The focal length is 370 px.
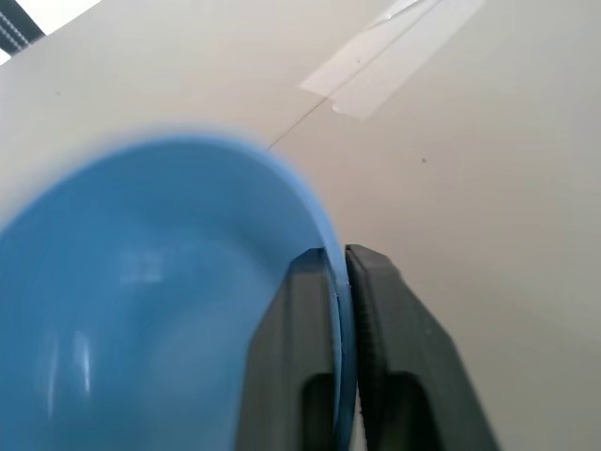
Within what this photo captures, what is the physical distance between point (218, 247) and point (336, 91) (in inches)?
5.73

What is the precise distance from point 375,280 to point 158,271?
0.317 ft

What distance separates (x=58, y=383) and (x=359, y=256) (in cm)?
11.8

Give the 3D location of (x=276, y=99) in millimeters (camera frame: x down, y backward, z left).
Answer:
(-87, -249, 16)

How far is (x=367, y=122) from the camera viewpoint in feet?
0.686

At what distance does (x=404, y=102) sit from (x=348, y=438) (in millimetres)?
186

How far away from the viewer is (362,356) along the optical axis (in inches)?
2.70

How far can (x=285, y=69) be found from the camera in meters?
0.265

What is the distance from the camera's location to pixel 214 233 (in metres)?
0.134

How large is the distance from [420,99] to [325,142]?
0.058m

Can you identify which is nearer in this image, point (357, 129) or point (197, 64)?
point (357, 129)

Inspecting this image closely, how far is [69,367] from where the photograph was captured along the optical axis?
131mm

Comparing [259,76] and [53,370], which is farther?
[259,76]

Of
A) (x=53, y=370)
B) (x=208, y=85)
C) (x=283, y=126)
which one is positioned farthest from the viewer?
(x=208, y=85)

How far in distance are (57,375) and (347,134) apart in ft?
0.567

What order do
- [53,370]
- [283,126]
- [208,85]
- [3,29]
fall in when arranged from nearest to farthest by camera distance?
[53,370] → [283,126] → [208,85] → [3,29]

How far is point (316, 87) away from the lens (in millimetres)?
243

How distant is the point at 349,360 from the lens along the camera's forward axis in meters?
0.072

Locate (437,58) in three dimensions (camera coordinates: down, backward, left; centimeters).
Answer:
(-10.2, -22.2, -8.2)

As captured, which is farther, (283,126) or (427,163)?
(283,126)

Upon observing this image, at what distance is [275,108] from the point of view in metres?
0.243

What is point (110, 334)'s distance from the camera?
13.7 centimetres

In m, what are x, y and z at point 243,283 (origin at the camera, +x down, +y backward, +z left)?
(0.020, -0.132, 0.020)
